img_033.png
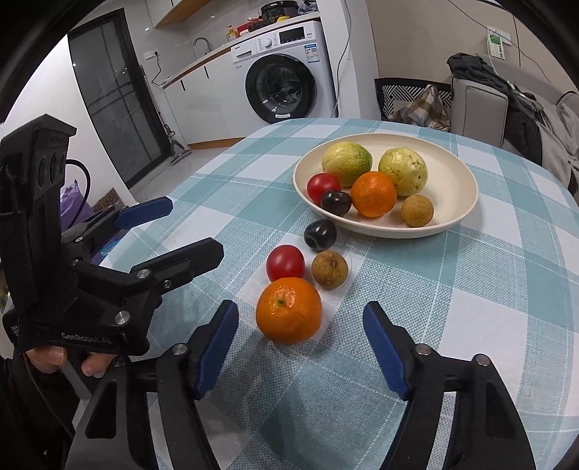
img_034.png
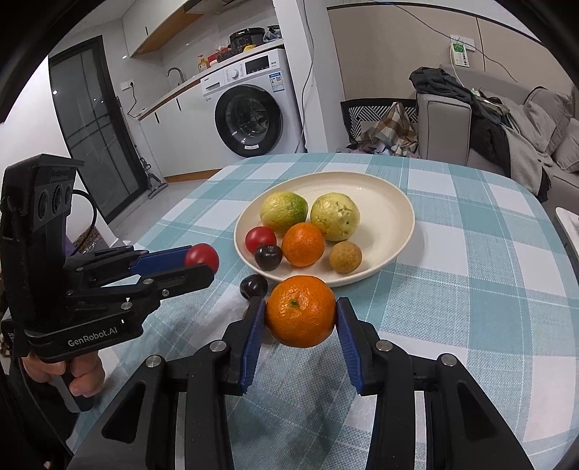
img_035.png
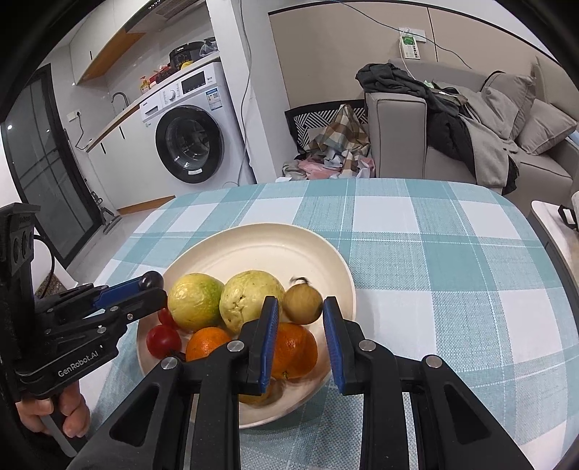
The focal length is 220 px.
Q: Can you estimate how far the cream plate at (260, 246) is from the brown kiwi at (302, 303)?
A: roughly 12.9 cm
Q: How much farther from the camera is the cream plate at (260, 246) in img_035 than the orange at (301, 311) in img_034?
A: 12.9 cm
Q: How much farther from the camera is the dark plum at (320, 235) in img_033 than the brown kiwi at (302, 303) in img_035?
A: 5.2 cm
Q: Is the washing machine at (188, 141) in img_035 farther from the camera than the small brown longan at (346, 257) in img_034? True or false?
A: true
